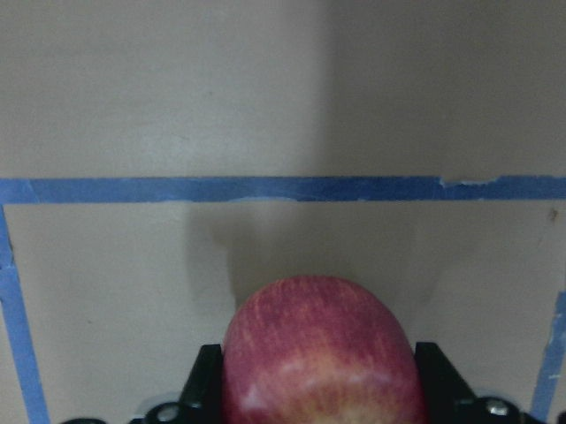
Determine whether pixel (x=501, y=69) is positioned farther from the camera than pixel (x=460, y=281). no
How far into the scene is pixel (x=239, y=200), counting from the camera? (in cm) 17.2cm
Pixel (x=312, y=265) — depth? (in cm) 18.4cm
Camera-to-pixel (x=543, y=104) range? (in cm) 16.1cm
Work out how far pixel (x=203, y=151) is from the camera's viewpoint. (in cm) 16.4cm
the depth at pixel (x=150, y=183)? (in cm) 16.8cm
